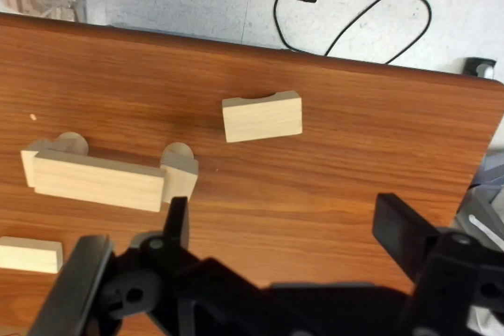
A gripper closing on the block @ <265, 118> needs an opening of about 3.3 cm.
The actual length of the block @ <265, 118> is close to 6.3 cm.
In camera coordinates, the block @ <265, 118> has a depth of 27.8 cm.
